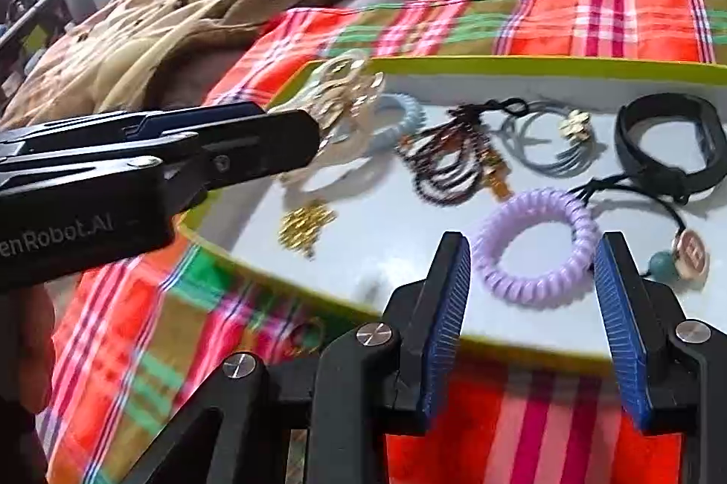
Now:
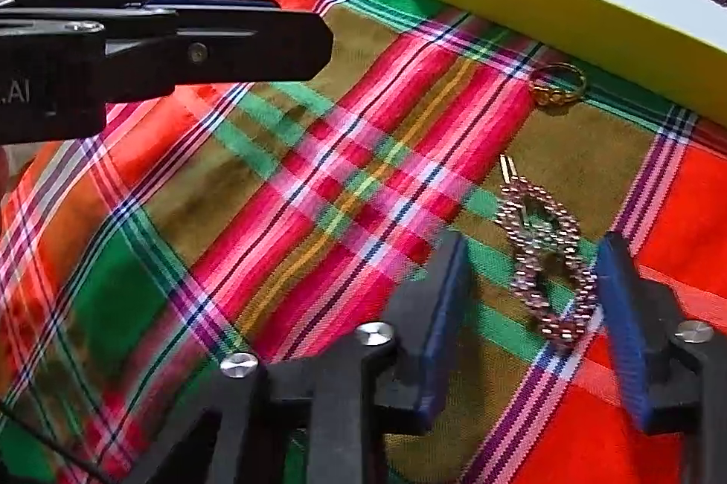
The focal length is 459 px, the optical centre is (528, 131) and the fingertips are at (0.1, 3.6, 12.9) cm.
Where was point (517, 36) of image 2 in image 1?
[282, 297]
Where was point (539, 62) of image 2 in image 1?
[297, 318]
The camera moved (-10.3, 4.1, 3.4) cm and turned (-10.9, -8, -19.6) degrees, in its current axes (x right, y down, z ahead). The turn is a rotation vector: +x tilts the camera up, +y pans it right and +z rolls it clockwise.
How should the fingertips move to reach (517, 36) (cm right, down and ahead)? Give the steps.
Same point in image 1: (282, 297)
Lens distortion: too large to triangulate
Depth by eye ≈ 18.1 cm
Right of the camera = (x - centre x) * depth / focal length = (517 - 528) * 18.1 / 459 = -0.4 cm
Down from the camera = (y - centre y) * depth / focal length = (36 - 131) * 18.1 / 459 = -3.7 cm
Offset = (right, down, depth) - fingertips = (-0.4, -3.7, 18.1) - (0.1, 3.6, 12.9) = (-0.5, -7.3, 5.2) cm
Between the fingers? no
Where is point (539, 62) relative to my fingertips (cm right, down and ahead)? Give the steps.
Same point in image 1: (297, 318)
Lens distortion: too large to triangulate
Depth by eye ≈ 17.2 cm
Right of the camera = (x - centre x) * depth / focal length = (539 - 528) * 17.2 / 459 = 0.4 cm
Down from the camera = (y - centre y) * depth / focal length = (62 - 131) * 17.2 / 459 = -2.6 cm
Offset = (right, down, depth) - fingertips = (0.4, -2.6, 17.2) - (0.1, 3.6, 12.9) = (0.3, -6.2, 4.3) cm
Between the fingers? no
